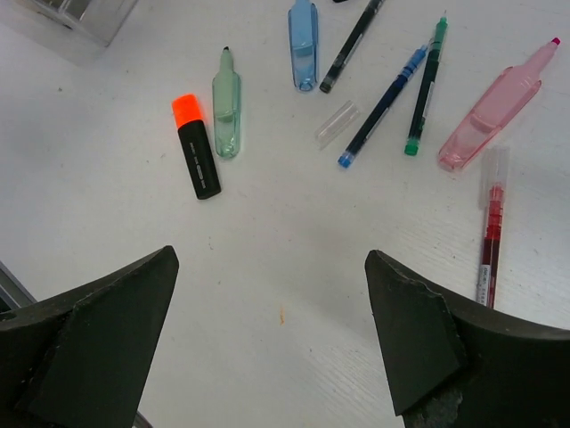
Q1. Which of these two is further from the camera: the surface at column 503, row 82, the surface at column 446, row 361? Answer in a sentence.
A1. Ranking the surface at column 503, row 82 and the surface at column 446, row 361 by depth, the farther comes out as the surface at column 503, row 82.

Q2. From where this photo was taken, how far away is the surface at column 530, row 234, in cm? Answer in a sentence.
A2. The distance from the camera to the surface at column 530, row 234 is 23.0 cm.

Q3. Between the surface at column 408, row 332 and the surface at column 503, row 82, what's the distance, in cm? Answer in a sentence.
A3. Going straight from the surface at column 408, row 332 to the surface at column 503, row 82 covers 22.7 cm.

Q4. Where along the depth axis is the surface at column 408, row 332, counting from the camera, in cm? Answer in a sentence.
A4. The distance between the lens and the surface at column 408, row 332 is 10.2 cm.

Q5. is the surface at column 65, row 176 behind the surface at column 523, row 53 depth-wise
(yes/no)
A5. Yes

Q6. what is distance of the surface at column 35, row 209 to the camera
Give it in cm. Answer in a sentence.
A6. The distance from the camera to the surface at column 35, row 209 is 40.1 cm.

Q7. How far is it from the surface at column 446, row 361 over to the surface at column 65, row 176, in cm? Answer in a sentence.
A7. The distance from the surface at column 446, row 361 to the surface at column 65, row 176 is 43.6 cm.

Q8. How far is the surface at column 530, row 234 away from the surface at column 35, row 209, in cm? Answer in a sentence.
A8. The straight-line distance between the surface at column 530, row 234 and the surface at column 35, row 209 is 48.6 cm.

